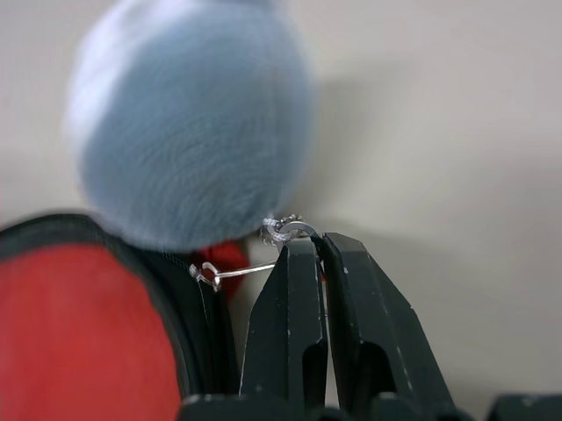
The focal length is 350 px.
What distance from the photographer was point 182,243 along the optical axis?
0.312 feet

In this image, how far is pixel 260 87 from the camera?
0.08 meters

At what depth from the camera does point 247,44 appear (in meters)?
0.08

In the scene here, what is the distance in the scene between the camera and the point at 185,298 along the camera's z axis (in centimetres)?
11.1

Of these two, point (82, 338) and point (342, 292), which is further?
point (82, 338)

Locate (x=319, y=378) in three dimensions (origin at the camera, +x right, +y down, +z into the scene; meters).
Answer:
(0.008, 0.031, 0.064)

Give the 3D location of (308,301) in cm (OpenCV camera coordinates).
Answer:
(0.6, 1.8, 6.7)

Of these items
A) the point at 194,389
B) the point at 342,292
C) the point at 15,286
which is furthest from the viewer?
the point at 15,286

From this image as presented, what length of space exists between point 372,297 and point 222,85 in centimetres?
5.7

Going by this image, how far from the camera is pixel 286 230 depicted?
99 mm

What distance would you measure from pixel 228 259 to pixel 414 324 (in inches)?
2.63

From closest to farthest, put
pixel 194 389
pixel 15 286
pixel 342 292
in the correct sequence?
pixel 342 292 → pixel 194 389 → pixel 15 286

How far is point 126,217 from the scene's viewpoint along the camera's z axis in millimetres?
85

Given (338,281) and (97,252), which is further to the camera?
(97,252)

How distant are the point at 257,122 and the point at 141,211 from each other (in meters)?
0.04

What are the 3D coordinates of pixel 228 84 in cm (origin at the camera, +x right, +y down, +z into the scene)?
(-1.1, -2.9, 8.0)

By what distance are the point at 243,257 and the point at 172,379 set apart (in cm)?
4.4

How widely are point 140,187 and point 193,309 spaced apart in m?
0.04

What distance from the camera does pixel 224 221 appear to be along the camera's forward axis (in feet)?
0.30

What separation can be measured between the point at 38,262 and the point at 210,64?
0.371 ft

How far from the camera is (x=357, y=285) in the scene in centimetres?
7.0

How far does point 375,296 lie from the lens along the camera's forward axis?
68 mm
